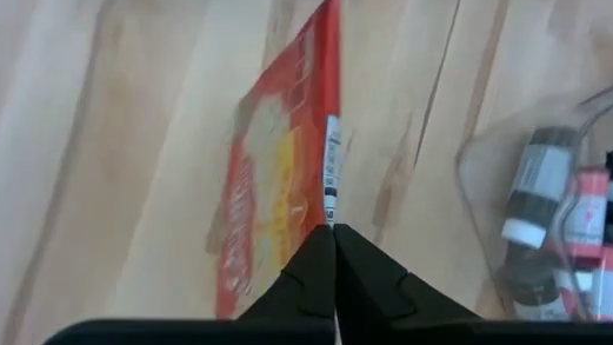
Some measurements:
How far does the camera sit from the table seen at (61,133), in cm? 21.8 cm.
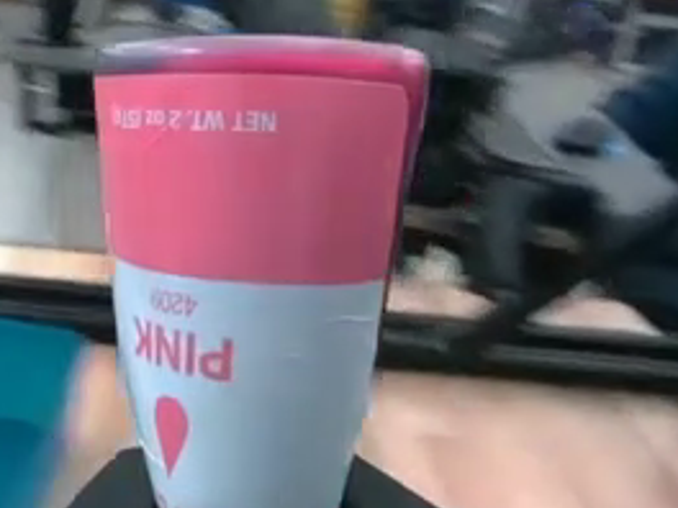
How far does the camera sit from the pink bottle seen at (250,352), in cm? 7.4 cm.
